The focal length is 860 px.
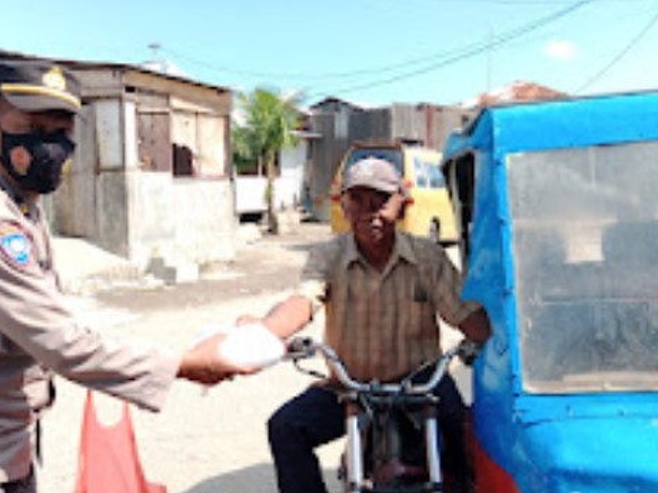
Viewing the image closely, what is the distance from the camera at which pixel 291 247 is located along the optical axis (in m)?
21.3

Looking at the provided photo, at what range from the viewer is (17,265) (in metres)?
2.05

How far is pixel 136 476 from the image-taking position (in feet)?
8.92

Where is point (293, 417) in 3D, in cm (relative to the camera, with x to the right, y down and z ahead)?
(-14, 68, 342)

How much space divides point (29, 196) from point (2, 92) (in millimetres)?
293

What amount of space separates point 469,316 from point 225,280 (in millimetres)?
11846

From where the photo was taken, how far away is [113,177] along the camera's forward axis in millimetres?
15594

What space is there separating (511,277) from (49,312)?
142 centimetres

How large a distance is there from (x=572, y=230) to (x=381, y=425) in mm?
900

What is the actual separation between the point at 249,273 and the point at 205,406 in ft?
30.5

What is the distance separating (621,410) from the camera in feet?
8.25

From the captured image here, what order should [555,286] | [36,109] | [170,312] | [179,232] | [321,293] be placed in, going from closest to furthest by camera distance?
[36,109] → [555,286] → [321,293] → [170,312] → [179,232]

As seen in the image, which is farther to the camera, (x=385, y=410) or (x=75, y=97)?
(x=385, y=410)

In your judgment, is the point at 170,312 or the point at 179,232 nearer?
the point at 170,312

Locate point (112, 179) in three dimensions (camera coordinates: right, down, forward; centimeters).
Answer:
(-396, -123, 1561)

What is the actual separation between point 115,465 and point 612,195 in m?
1.80

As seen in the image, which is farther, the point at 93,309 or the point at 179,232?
the point at 179,232

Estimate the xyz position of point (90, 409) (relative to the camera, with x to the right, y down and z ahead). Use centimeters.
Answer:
(-76, 52, 271)

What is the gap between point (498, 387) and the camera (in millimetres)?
2705

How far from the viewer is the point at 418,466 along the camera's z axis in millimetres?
2880

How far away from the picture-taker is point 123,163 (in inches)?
609

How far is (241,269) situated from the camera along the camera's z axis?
16866 mm

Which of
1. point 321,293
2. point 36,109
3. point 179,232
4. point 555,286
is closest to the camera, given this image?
point 36,109
